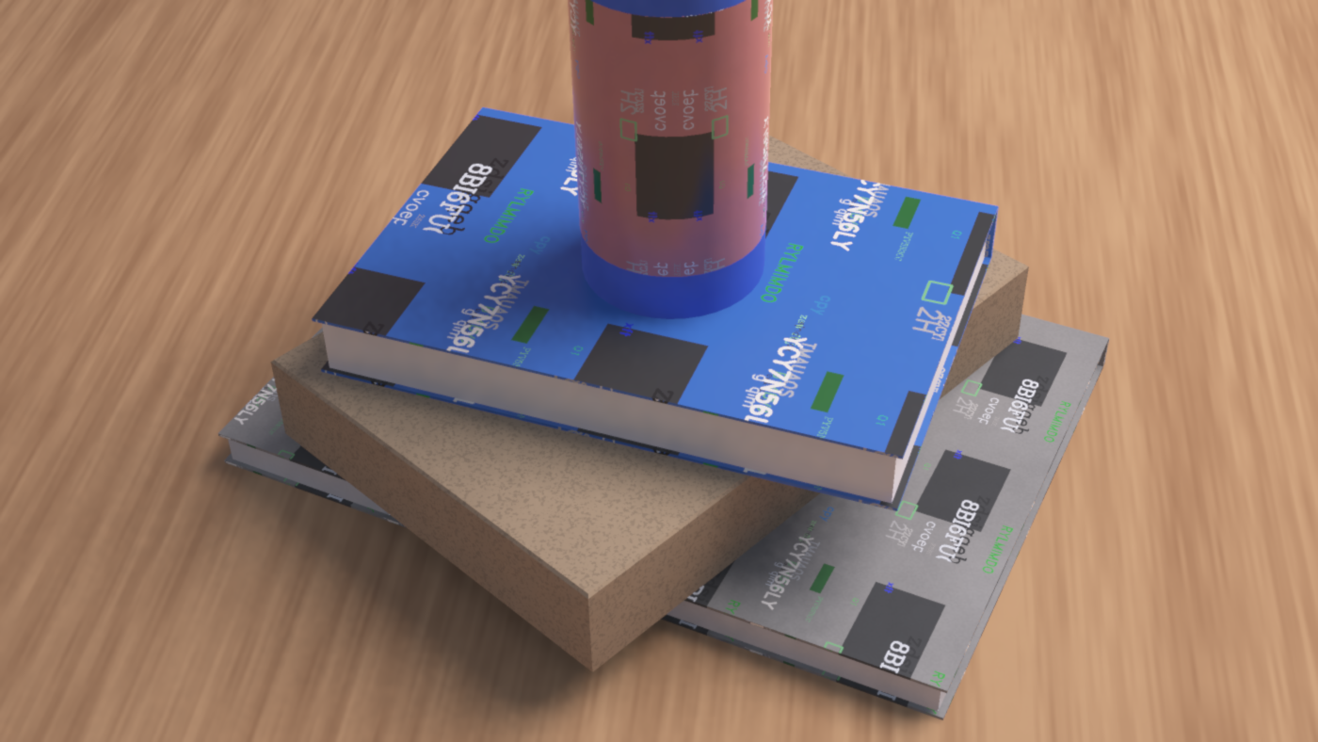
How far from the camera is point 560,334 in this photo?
495 millimetres

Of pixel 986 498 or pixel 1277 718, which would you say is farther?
pixel 986 498

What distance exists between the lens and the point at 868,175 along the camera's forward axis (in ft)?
2.17

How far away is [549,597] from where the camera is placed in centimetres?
46.4

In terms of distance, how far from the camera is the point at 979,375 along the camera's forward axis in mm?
556

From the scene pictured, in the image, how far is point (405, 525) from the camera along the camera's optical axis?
508 millimetres

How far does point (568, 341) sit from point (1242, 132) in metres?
0.32

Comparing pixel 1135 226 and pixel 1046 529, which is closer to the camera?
pixel 1046 529

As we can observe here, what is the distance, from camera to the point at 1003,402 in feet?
1.79

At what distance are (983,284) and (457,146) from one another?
0.561ft

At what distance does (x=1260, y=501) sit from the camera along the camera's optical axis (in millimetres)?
530

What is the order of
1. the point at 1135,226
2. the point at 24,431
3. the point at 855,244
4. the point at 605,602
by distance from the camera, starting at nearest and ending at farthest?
1. the point at 605,602
2. the point at 855,244
3. the point at 24,431
4. the point at 1135,226

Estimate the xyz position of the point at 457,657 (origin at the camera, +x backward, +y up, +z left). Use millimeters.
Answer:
(-489, -79, 55)

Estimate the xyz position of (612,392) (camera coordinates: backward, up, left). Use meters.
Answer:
(-0.481, -0.006, 0.013)

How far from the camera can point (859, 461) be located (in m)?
0.47

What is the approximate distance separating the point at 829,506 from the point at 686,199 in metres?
0.10

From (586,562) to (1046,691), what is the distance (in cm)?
12.9

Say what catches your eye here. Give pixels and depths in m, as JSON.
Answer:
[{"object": "book", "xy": [683, 388], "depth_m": 0.477}]
